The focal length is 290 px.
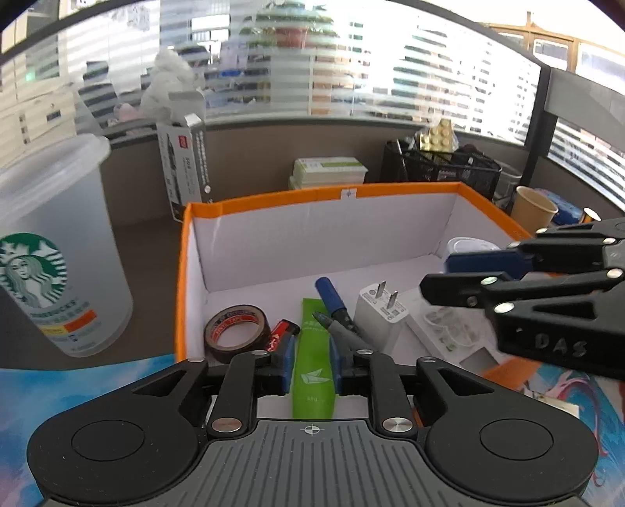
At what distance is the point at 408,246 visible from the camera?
331 millimetres

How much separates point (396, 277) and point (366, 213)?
0.287 feet

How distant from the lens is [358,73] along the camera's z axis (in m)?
0.35

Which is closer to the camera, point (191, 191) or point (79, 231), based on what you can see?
point (79, 231)

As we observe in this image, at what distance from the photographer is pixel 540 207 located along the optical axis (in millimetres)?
318

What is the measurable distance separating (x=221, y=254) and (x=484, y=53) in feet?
1.78

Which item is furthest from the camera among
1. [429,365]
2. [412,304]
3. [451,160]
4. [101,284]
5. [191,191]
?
[451,160]

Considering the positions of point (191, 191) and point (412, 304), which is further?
point (191, 191)

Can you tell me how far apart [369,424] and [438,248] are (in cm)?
33.1

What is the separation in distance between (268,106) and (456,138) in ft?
1.06

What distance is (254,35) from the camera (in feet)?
0.92

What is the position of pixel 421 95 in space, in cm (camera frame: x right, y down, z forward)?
(17.3, -28.1, 38.7)

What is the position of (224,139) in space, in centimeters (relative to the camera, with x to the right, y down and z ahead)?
(-12.3, -18.0, 36.0)

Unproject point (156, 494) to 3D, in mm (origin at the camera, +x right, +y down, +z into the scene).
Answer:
(-29, 41, 35)

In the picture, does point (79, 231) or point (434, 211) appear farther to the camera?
point (434, 211)

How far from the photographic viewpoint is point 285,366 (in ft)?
0.33

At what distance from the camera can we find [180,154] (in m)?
0.30

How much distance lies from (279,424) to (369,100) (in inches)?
17.36

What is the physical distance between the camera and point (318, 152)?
0.41 m

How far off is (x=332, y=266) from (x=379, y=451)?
0.874 ft

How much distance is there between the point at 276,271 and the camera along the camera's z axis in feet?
0.97

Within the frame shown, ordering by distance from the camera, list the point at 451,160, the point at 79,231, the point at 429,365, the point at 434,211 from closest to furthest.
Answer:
1. the point at 429,365
2. the point at 79,231
3. the point at 434,211
4. the point at 451,160

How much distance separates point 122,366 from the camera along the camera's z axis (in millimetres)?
213
